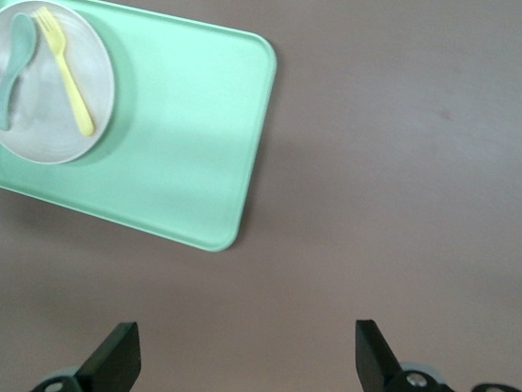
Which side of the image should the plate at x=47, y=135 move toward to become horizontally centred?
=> right
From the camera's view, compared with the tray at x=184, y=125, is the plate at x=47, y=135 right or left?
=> left
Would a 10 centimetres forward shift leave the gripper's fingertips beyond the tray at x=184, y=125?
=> no
